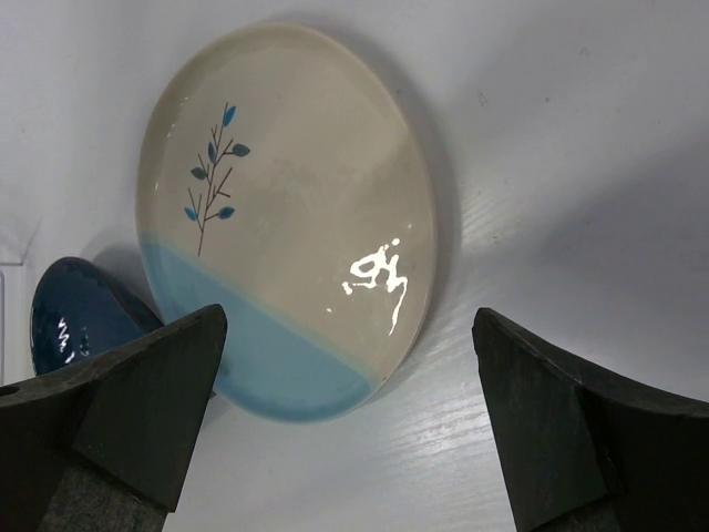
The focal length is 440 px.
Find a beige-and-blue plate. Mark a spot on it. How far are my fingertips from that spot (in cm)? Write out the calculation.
Where the fingertips would meet: at (347, 317), depth ≈ 14.9 cm
Beige-and-blue plate: at (284, 204), depth ≈ 22.9 cm
Forward = object depth - fingertip depth = 22.9 - 14.9 = 8.0 cm
Right of the fingertips ≈ -3.6 cm
Down from the fingertips ≈ -5.0 cm
Straight-line distance = √(forward² + right² + down²) = √(8.0² + (-3.6)² + (-5.0)²) = 10.1 cm
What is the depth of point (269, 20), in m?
0.218
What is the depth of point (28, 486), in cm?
6.5
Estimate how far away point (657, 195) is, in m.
0.143
